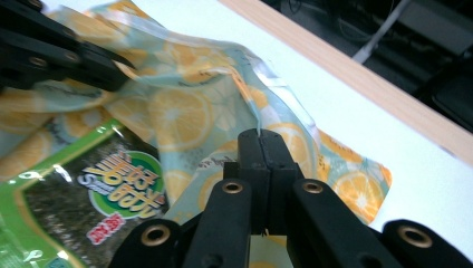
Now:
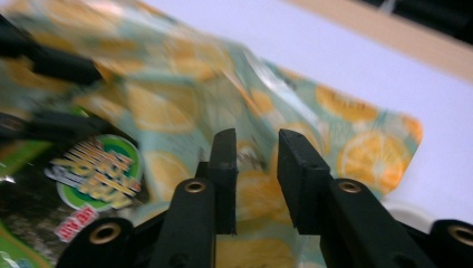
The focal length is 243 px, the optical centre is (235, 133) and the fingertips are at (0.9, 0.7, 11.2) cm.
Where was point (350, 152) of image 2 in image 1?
[343, 184]
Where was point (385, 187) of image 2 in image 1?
[367, 218]
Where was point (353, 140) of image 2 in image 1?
[346, 175]
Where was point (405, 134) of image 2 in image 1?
[381, 179]
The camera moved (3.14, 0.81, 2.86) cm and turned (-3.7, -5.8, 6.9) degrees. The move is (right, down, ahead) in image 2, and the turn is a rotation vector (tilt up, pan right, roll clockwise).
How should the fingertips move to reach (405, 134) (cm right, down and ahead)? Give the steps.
In image 1: (381, 179)
Lens distortion: small
Corrected for the turn = (381, 179) rotated by (3.7, 5.8, -6.9) degrees = (419, 145)
Disparity in x = 419 - 405 = 14 px
Pixels from centre = 419 - 235 = 184 px
Depth = (focal length * move right - pixels from centre * move ahead) / disparity = (243 * 3.14 - 184 * 2.86) / 14 = (763.02 - 526.24) / 14 = 236.78 / 14 = 16.9 cm
Right of the camera = (x - centre x) * depth / focal length = (405 - 235) * 16.9 / 243 = 11.8 cm
Down from the camera = (y - centre y) * depth / focal length = (134 - 133) * 16.9 / 243 = 0.1 cm
From the fingertips = (right, down, depth) - fingertips = (11.8, 0.1, 16.9) - (0.9, 0.7, 11.2) = (10.9, -0.6, 5.7) cm
Is that point where the fingertips would close? no
